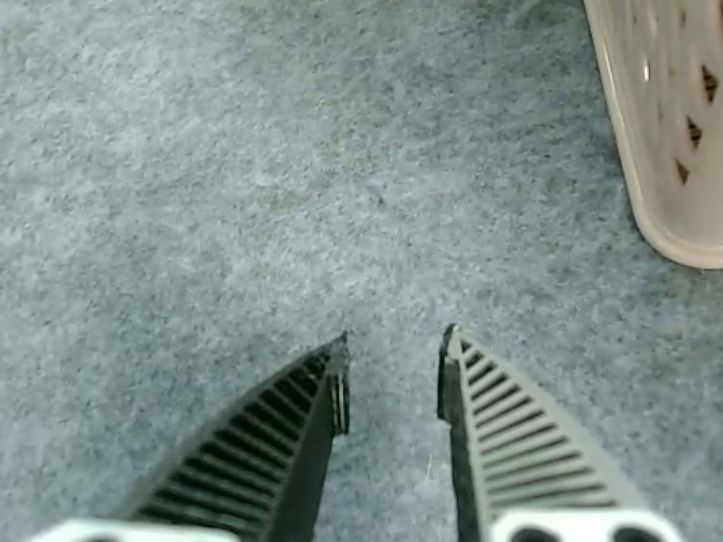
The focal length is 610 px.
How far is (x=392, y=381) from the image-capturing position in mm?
164

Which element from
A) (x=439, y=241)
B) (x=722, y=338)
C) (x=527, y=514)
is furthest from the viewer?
(x=439, y=241)

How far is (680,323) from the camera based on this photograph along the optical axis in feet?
0.497

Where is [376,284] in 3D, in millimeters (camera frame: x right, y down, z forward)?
(4, 4, 177)

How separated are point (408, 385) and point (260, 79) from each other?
129 mm

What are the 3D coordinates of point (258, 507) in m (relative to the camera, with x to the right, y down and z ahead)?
(-0.015, 0.034, 0.089)

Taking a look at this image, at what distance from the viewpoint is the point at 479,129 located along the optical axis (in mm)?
190

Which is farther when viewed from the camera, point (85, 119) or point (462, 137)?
point (85, 119)

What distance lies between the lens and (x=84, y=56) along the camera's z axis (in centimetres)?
25.7

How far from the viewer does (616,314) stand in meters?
0.156

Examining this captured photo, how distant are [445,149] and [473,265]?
0.042 meters

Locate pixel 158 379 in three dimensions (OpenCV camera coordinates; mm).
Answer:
(-60, 32, 185)

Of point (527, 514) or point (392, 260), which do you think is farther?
point (392, 260)

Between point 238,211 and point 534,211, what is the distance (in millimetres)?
95

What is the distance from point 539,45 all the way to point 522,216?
0.064 m

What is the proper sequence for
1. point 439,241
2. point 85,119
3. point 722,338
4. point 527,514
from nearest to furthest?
1. point 527,514
2. point 722,338
3. point 439,241
4. point 85,119

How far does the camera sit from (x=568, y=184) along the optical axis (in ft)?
0.572

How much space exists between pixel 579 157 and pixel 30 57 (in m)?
0.232

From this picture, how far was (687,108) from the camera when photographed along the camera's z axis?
0.405 ft

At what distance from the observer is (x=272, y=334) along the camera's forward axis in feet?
0.591

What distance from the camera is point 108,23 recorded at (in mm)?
262

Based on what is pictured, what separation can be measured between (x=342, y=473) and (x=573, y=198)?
9.9cm

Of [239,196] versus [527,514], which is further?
[239,196]
